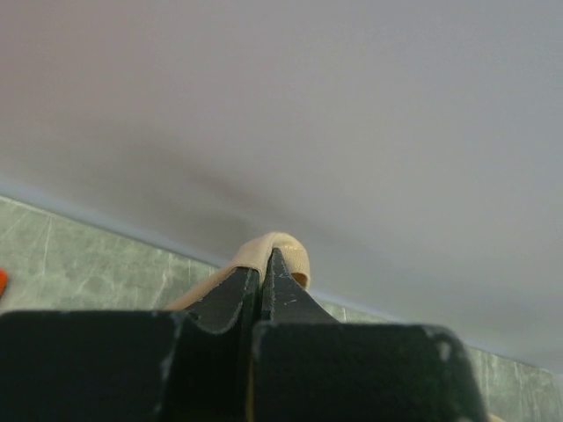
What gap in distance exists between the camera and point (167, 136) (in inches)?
6.63

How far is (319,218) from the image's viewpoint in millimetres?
224

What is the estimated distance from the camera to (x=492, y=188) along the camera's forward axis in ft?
0.598

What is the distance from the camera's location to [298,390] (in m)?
0.030

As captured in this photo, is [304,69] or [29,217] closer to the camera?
[304,69]

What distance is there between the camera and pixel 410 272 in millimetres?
284

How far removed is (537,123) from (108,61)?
17.6 cm

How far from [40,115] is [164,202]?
8.2 centimetres

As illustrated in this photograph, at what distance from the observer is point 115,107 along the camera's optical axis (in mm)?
155

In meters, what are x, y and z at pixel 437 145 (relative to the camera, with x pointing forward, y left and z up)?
(0.158, -0.073, 0.031)

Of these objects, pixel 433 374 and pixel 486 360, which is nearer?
pixel 433 374

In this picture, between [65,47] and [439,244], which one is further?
[439,244]

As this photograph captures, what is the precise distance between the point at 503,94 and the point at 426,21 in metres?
0.048

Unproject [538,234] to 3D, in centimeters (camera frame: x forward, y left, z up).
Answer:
(21.8, -16.6, -1.3)

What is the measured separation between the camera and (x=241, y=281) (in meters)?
0.101

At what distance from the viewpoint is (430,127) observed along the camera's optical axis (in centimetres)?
14.9

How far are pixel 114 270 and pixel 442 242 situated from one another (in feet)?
0.751
